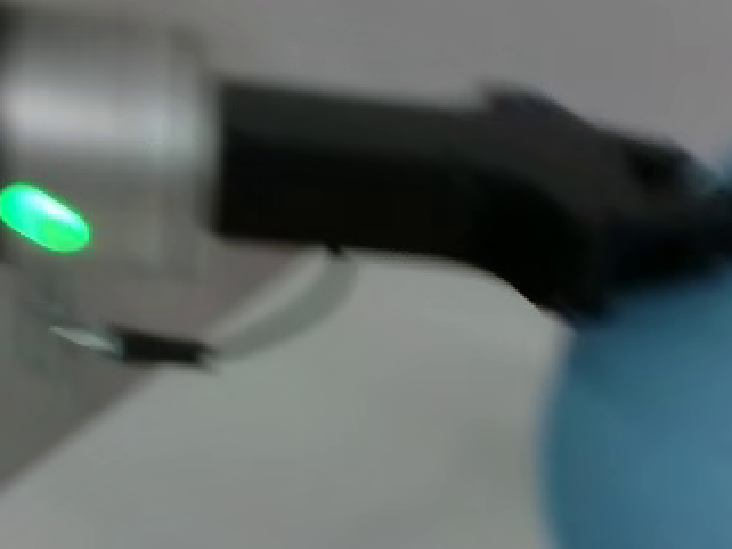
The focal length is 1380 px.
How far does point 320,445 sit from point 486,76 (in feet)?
0.590

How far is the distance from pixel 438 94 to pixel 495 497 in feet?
0.690

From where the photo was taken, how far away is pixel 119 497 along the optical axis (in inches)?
25.91

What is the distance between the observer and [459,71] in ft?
2.077

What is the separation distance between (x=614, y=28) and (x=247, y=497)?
0.828 ft

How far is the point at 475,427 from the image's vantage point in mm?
583

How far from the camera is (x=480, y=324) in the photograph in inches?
25.81

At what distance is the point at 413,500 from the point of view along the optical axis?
55.6cm

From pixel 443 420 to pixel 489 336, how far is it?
62 mm

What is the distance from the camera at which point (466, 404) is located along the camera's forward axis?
1.973 ft

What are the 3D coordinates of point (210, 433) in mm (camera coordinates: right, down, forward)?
(-77, 79, 676)

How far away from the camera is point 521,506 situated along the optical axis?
52.4cm

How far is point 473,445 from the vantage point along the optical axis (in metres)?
0.572

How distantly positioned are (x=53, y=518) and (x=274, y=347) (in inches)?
5.71

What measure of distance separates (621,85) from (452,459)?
6.44 inches

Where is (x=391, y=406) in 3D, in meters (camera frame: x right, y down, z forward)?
(0.012, 0.060, 0.626)

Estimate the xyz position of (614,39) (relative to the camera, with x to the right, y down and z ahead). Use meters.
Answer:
(0.095, -0.089, 0.544)

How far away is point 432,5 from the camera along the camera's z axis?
0.620 meters
